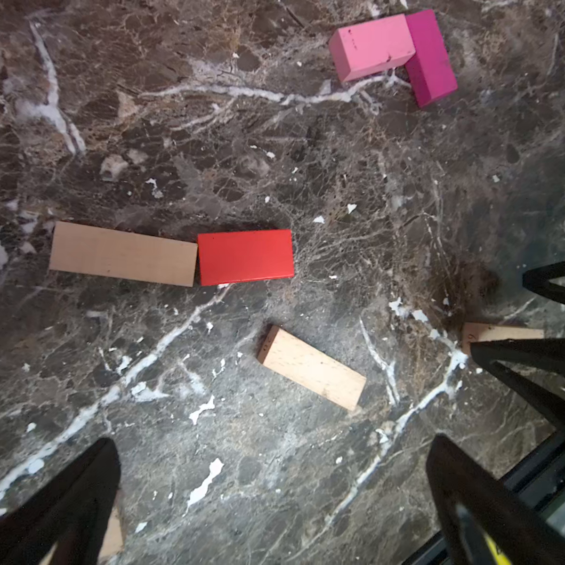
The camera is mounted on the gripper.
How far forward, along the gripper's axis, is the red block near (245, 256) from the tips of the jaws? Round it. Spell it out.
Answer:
Twelve centimetres
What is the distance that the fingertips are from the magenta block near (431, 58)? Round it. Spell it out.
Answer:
Twenty-eight centimetres
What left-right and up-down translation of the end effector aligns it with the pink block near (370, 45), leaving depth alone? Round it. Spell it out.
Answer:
Right: seven centimetres; up: twelve centimetres
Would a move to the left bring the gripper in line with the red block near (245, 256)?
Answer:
Yes
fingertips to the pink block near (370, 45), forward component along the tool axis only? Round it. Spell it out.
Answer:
Twenty-one centimetres
